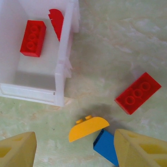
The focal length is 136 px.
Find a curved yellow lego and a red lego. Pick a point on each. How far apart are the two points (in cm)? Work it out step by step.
Curved yellow lego: at (88, 128), depth ≈ 19.8 cm
Red lego: at (138, 93), depth ≈ 20.8 cm
Gap across the image ≈ 9.3 cm
Depth gap = 20.8 - 19.8 = 1.0 cm
Total distance = √(gap across the image² + depth gap²) = √(9.3² + 1.0²) = 9.4 cm
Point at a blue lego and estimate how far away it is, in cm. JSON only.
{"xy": [106, 146], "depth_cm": 19.0}
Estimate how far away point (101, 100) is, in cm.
23.3
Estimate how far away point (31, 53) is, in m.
0.241
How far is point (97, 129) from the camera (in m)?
0.196
